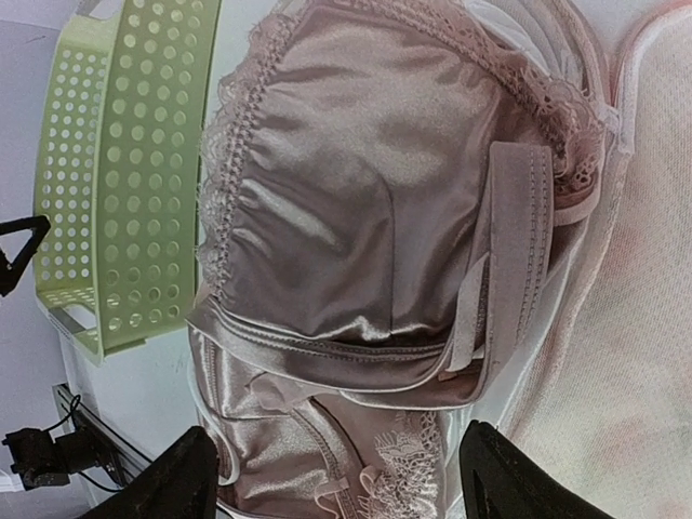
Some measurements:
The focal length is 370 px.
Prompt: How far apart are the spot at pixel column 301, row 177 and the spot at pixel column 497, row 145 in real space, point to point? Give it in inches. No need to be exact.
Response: 3 in

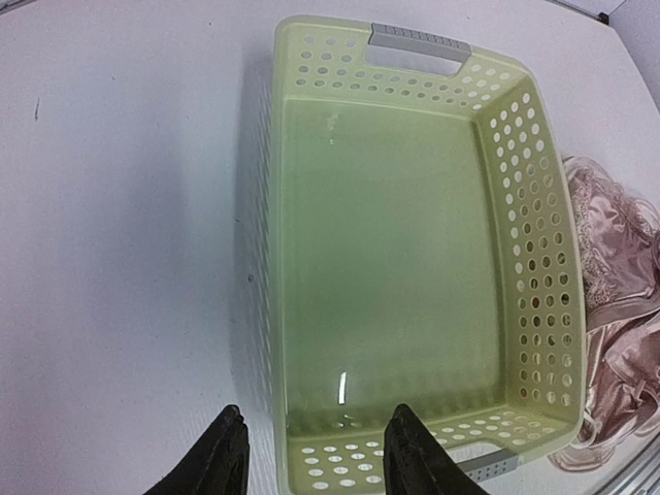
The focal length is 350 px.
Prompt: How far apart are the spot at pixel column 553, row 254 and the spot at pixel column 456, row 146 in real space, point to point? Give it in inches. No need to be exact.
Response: 5 in

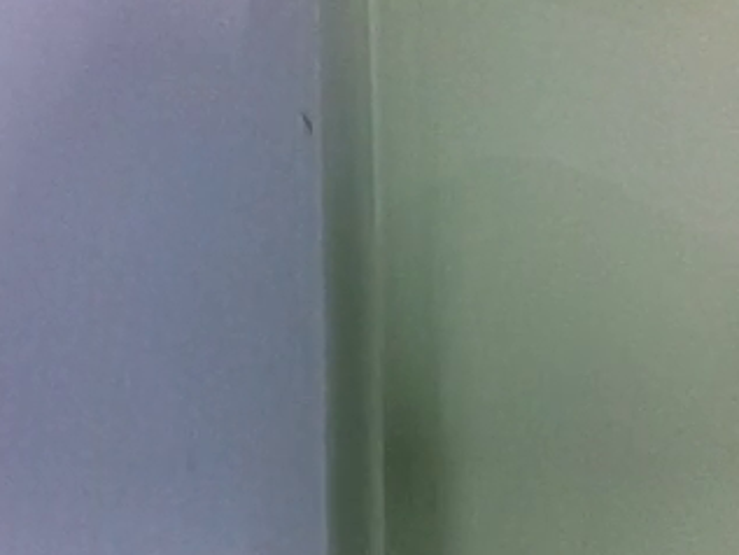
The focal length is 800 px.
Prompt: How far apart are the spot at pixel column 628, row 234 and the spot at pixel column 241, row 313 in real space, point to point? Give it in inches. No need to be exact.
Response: 3 in

